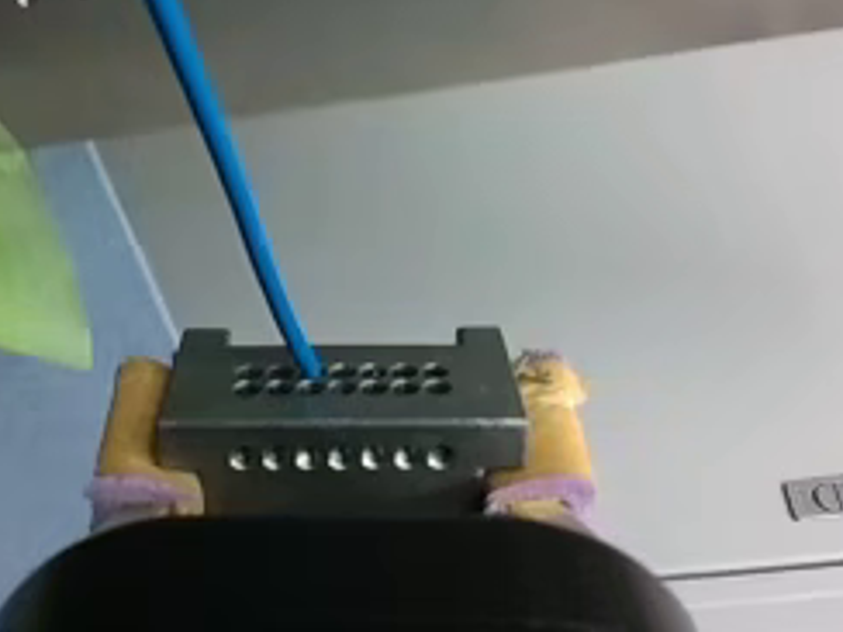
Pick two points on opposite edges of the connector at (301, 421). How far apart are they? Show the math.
Actual size: about 4.0 cm
Edges: (157, 421), (523, 421)
Size in the image = 523 - 157 = 366 px
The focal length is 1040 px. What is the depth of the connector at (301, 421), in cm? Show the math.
Depth = focal length * actual size / size in the image = 1040 * 4.0 / 366 = 11.4 cm
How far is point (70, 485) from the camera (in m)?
0.573
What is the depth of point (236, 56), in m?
0.353
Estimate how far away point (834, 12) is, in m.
0.342
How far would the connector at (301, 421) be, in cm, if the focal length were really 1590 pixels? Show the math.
Depth = focal length * actual size / size in the image = 1590 * 4.0 / 366 = 17.4 cm
